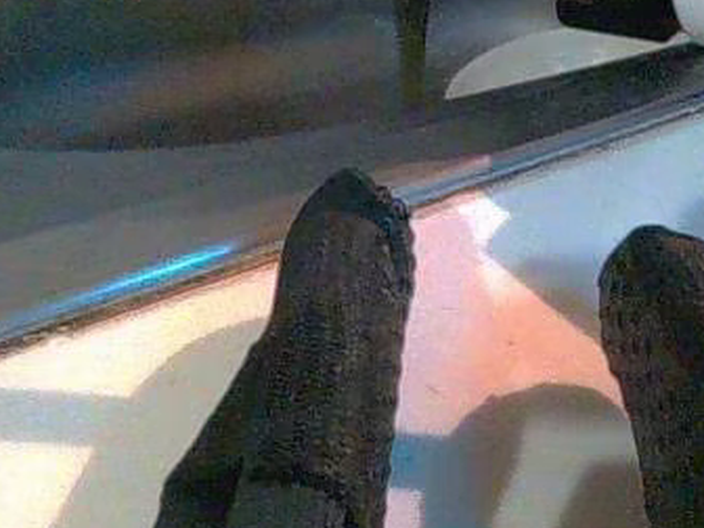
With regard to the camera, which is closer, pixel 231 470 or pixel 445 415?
pixel 231 470

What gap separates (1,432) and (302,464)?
0.199 ft

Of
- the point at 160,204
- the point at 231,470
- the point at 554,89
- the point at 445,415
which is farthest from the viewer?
the point at 554,89

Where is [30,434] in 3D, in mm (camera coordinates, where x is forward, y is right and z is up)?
(108, -39, -21)

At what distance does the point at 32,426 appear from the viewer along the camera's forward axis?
0.109 m

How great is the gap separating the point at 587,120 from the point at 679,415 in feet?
0.320

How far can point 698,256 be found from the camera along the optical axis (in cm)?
8.6

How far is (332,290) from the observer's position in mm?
81

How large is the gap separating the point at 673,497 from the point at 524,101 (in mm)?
104

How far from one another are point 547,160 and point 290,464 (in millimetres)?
102

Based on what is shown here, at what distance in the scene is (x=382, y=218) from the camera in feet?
0.320

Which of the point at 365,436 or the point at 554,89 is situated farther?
the point at 554,89

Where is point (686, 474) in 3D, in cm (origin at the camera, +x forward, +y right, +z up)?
(7.1, 2.9, -1.8)

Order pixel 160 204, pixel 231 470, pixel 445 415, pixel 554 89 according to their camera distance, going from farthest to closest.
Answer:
pixel 554 89 → pixel 160 204 → pixel 445 415 → pixel 231 470

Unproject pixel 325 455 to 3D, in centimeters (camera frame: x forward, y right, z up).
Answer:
(6.4, -0.2, -1.4)

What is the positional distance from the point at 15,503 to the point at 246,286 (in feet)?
0.138

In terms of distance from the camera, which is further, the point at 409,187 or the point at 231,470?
the point at 409,187

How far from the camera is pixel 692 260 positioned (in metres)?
0.085

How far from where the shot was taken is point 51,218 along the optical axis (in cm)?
13.6

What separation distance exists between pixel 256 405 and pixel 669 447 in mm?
38

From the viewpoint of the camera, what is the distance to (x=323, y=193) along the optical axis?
0.104 m

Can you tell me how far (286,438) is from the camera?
0.065 metres

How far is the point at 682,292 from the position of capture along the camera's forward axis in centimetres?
8.0
